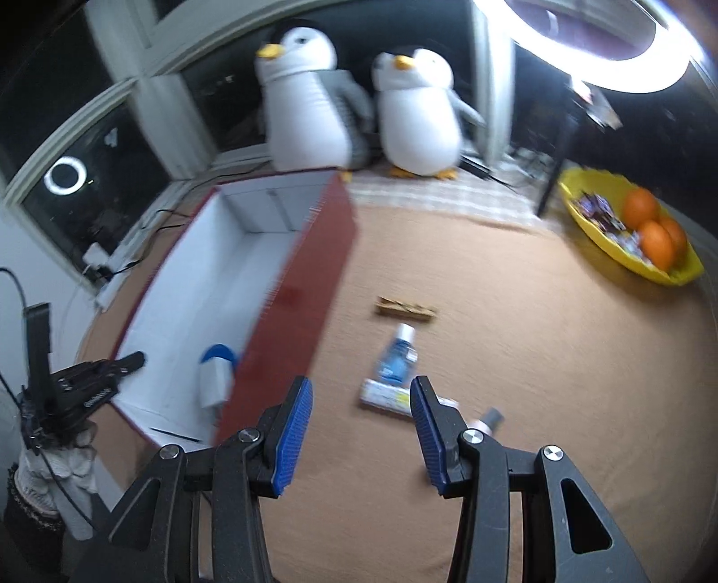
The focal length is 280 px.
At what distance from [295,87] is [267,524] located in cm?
53.5

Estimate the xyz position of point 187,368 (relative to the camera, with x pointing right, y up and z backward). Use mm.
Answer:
(-216, -70, -293)

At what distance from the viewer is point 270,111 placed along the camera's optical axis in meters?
0.348

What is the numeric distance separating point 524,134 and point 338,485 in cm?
54.5

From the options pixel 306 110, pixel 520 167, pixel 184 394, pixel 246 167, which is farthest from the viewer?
pixel 246 167

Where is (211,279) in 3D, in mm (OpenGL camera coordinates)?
(-207, 45, -344)

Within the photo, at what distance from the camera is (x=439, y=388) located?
23.5 centimetres

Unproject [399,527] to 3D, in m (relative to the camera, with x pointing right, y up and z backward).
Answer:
(0.032, -0.180, -0.178)

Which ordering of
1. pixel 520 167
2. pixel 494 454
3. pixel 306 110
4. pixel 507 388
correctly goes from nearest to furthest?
pixel 494 454 < pixel 507 388 < pixel 306 110 < pixel 520 167

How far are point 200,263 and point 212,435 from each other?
0.711ft

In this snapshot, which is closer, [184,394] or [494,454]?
[494,454]

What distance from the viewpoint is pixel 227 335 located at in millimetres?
306

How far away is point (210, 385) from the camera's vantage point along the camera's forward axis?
0.768 feet

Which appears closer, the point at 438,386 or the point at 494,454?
the point at 494,454

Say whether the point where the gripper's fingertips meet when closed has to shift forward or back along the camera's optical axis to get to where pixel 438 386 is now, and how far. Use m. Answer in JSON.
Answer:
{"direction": "forward", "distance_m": 0.107}

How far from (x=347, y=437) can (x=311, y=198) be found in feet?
0.876

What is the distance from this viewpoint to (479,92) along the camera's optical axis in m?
0.297

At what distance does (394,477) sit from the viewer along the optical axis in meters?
0.203

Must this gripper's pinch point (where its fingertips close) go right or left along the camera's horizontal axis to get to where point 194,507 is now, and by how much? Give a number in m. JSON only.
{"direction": "left", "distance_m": 0.050}

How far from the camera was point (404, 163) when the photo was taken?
0.374 m

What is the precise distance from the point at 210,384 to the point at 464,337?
0.824 ft

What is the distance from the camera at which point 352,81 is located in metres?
0.317

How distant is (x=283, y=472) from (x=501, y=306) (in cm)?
26.2

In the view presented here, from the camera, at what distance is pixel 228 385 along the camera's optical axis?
0.239 meters

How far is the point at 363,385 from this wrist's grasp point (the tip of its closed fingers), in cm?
12.5

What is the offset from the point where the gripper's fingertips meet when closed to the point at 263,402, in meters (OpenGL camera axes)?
(-0.073, -0.031, -0.060)

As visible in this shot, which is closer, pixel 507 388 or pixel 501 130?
pixel 507 388
